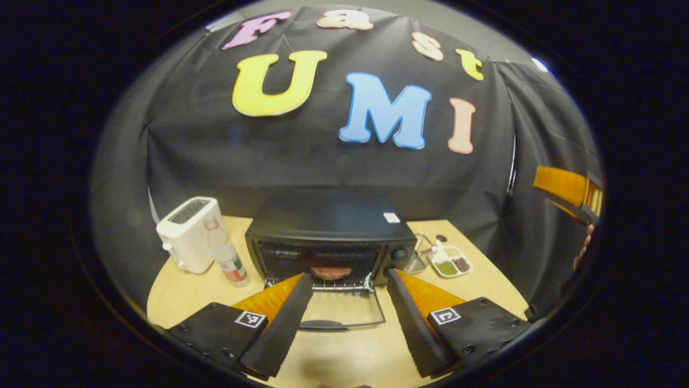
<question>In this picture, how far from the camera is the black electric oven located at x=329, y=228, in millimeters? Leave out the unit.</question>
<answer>332</answer>
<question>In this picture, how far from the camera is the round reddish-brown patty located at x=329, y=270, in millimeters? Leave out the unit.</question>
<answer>348</answer>
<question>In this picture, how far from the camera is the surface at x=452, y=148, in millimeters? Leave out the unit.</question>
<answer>640</answer>
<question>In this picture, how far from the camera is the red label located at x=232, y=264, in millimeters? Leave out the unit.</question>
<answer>296</answer>
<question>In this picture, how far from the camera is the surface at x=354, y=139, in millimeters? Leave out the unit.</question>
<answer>582</answer>
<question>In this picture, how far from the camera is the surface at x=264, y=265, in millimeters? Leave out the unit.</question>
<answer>334</answer>
